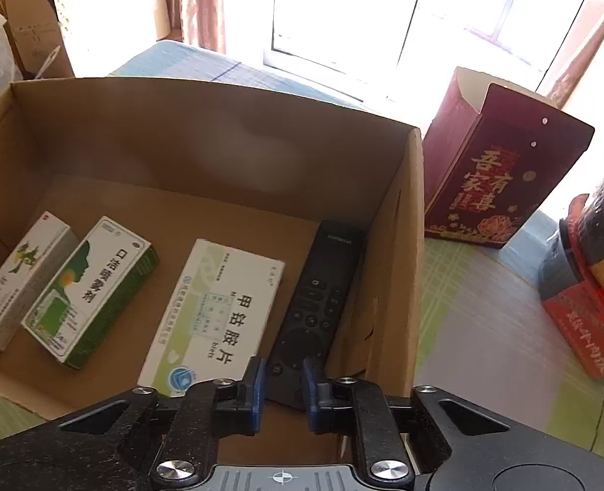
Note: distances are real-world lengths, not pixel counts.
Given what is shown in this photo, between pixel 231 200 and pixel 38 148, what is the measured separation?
0.681 ft

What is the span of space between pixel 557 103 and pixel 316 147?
1.075 metres

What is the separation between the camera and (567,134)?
8.15 inches

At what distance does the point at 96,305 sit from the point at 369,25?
1599mm

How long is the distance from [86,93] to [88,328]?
0.591 ft

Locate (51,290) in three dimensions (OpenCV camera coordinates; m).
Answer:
(-0.192, 0.031, 0.232)

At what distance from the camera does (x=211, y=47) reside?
130.1 cm

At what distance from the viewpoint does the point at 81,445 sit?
0.176 ft

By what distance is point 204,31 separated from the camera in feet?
4.074

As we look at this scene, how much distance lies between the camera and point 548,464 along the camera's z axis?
0.049 meters

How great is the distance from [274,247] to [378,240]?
92mm

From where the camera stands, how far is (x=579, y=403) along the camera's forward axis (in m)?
0.257

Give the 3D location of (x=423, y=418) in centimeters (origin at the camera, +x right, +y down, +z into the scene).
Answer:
(3.0, 4.1, 7.8)

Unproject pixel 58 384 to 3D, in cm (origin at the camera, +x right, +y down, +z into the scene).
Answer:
(-18.8, 10.4, 22.1)

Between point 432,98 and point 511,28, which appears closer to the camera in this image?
point 432,98

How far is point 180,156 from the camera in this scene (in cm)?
28.0

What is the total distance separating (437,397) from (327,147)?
0.196 metres

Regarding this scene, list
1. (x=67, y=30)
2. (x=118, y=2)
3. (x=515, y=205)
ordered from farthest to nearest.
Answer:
1. (x=118, y=2)
2. (x=67, y=30)
3. (x=515, y=205)

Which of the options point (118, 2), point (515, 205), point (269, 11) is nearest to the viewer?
point (515, 205)

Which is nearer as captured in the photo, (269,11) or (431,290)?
(431,290)

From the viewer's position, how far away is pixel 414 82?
1442 mm

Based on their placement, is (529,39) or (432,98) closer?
(432,98)

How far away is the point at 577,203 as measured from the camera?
0.863 ft
